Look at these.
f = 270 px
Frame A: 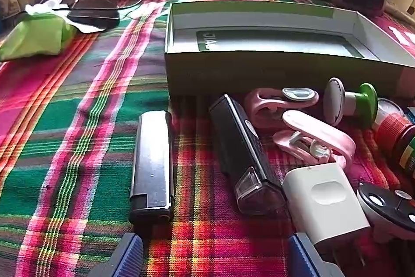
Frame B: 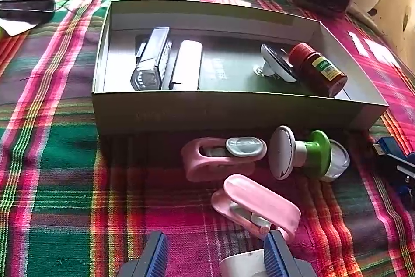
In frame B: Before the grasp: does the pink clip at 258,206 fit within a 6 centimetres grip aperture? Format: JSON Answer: {"estimate": true}
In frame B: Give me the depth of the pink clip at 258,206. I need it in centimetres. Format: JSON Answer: {"estimate_cm": 13.5}
